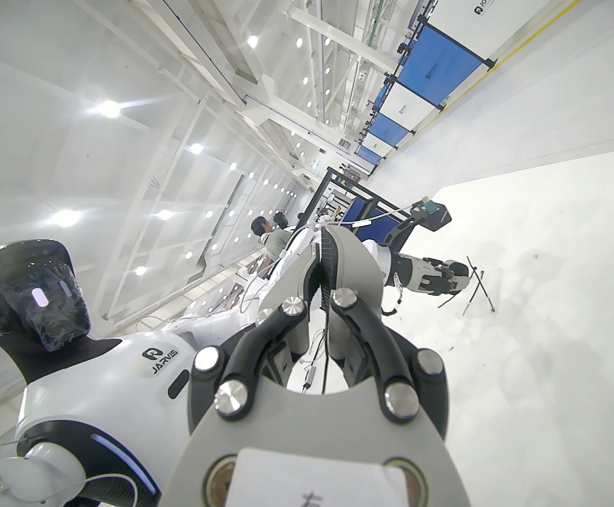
Operator: If I'm looking through this camera, how far away is the spot at pixel (352, 27) (feet)? No need to be exact. Leave out the unit.
Robot: 15
Operator: what is distance of the spot at pixel (367, 166) to the camera
Measure in feet. No need to be exact. Leave out the unit.
Robot: 20
Operator: Estimate, in the real 3D scene, the distance from the spot at pixel (352, 27) to the spot at pixel (111, 230). Measure in feet. No need to be exact. Leave out the unit.
Robot: 20
Operator: the camera and the spot at pixel (89, 98) less than 4.1ft apart? Answer yes or no.
Robot: no
Operator: what is the distance from camera to the spot at pixel (274, 12) minus the distance to the spot at pixel (560, 143)
Measure in feet. No need to be exact. Leave out the unit.
Robot: 8
